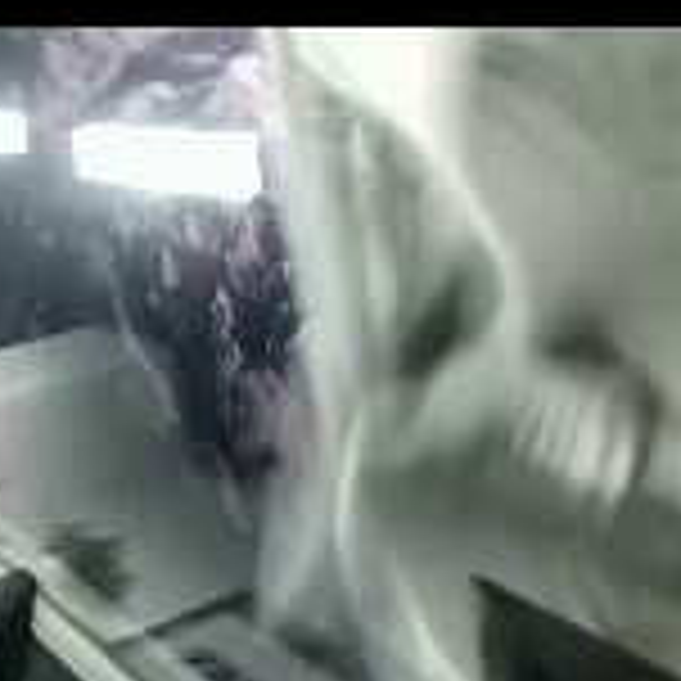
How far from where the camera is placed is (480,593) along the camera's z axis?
19.0 centimetres

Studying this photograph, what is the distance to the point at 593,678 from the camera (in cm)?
14.8

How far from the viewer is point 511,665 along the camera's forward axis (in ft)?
0.558

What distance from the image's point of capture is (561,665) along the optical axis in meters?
0.154

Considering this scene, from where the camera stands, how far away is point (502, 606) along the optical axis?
0.179m

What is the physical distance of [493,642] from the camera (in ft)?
0.585

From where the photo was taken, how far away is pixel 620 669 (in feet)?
0.496
